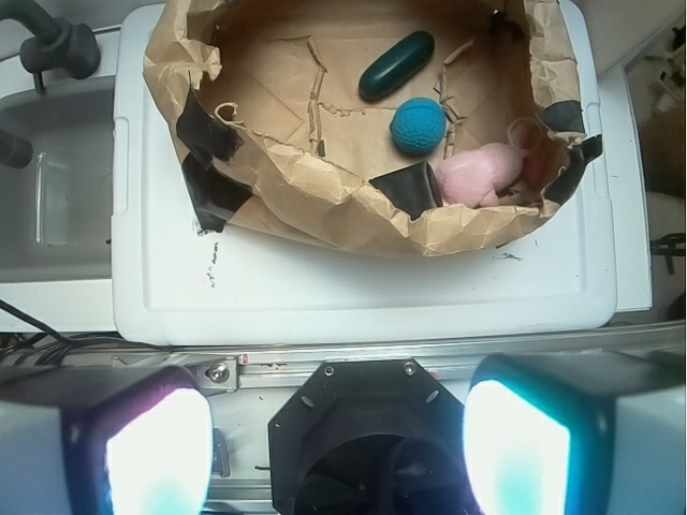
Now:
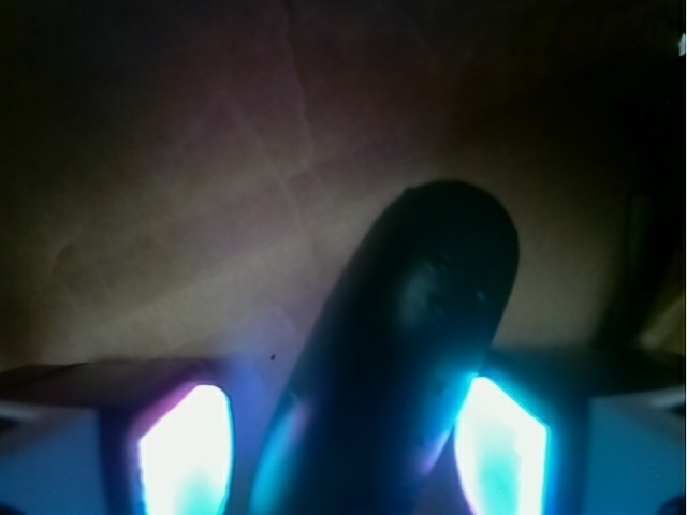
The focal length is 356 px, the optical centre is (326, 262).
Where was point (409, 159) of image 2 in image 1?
[408, 19]
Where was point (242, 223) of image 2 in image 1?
[369, 19]
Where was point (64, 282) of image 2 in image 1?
[330, 15]
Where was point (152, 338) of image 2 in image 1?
[341, 35]
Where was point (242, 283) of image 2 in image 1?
[364, 31]
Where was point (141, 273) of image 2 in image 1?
[346, 20]
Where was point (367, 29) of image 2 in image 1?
out of view
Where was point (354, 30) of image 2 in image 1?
out of view
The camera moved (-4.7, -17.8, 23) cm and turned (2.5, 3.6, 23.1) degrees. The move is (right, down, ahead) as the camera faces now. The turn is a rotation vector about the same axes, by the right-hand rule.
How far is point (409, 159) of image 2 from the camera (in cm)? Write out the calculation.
Match in image 1: (408, 19)
Lens distortion: too large to triangulate
Estimated depth ≈ 6.3 cm
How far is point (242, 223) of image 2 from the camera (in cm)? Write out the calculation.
Match in image 1: (369, 19)
Lens distortion: too large to triangulate
Estimated depth ≈ 6.2 cm
